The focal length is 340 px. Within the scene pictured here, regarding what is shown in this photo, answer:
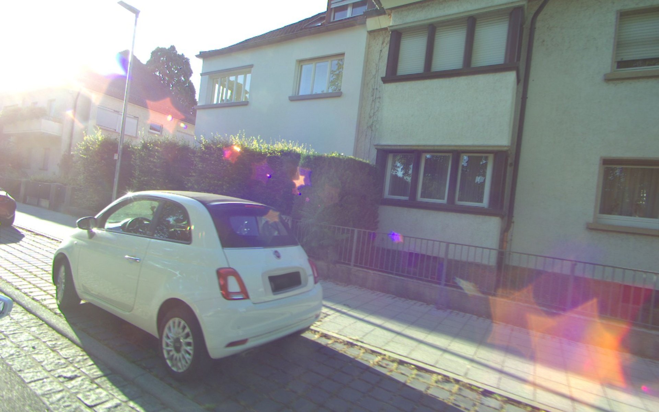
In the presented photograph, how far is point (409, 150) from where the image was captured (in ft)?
28.1

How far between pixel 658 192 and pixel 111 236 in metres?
9.93

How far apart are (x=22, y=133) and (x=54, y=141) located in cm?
327

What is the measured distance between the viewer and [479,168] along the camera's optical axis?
854 cm

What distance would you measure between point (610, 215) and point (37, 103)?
31641 mm

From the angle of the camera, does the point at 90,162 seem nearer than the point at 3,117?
Yes

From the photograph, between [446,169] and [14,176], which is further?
[14,176]

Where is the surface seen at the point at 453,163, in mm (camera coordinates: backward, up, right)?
(-7941, 1170, 2866)

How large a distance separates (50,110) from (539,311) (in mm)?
29280

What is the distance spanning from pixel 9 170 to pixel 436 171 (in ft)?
76.8

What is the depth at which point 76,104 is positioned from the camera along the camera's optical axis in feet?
70.3

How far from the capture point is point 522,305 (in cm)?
532

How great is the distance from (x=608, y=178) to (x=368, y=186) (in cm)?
536

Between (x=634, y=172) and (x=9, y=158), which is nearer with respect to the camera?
(x=634, y=172)

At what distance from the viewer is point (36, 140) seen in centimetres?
2319

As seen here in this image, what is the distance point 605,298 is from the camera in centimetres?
695

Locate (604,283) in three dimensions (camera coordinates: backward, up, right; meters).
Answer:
(-7.07, -1.36, 5.71)

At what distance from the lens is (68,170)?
21.3 metres

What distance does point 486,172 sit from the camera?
842 centimetres

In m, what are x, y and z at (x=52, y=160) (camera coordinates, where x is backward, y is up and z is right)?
(-21.67, 3.39, -17.80)

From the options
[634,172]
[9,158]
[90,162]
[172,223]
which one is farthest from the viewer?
[9,158]

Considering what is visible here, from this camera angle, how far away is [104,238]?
3620mm

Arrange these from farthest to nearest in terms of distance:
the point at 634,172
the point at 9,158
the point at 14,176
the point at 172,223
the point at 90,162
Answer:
1. the point at 9,158
2. the point at 14,176
3. the point at 90,162
4. the point at 634,172
5. the point at 172,223
